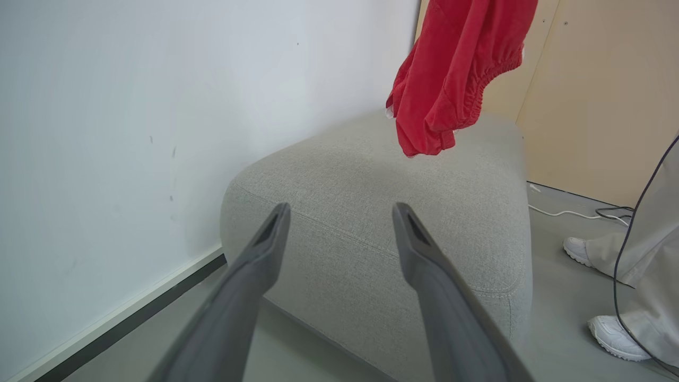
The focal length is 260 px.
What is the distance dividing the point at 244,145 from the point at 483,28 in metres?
0.54

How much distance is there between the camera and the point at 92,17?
32.3 cm

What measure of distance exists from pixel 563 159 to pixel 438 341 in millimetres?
1622

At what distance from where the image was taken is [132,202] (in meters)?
0.45

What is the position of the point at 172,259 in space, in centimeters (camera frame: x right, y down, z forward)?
(-37.5, 12.4, 55.3)

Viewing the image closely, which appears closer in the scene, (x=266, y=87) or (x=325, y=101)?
(x=266, y=87)

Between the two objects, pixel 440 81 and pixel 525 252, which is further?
pixel 525 252

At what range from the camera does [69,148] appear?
0.35 meters

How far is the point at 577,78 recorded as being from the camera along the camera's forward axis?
1.09 meters

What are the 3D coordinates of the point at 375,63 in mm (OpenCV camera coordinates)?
(140, -579, 1040)

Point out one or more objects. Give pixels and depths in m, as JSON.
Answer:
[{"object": "wall", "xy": [132, 106], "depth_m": 0.403}]

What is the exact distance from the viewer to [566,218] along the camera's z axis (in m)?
1.08

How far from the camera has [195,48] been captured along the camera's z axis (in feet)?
1.49

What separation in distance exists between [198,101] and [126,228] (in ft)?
0.91

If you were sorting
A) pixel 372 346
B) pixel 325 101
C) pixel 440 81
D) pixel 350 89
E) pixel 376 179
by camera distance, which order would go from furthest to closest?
pixel 350 89 > pixel 325 101 > pixel 376 179 > pixel 372 346 > pixel 440 81

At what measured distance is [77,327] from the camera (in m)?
0.42

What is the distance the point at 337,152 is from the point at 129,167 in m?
0.38

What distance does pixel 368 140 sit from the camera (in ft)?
1.95
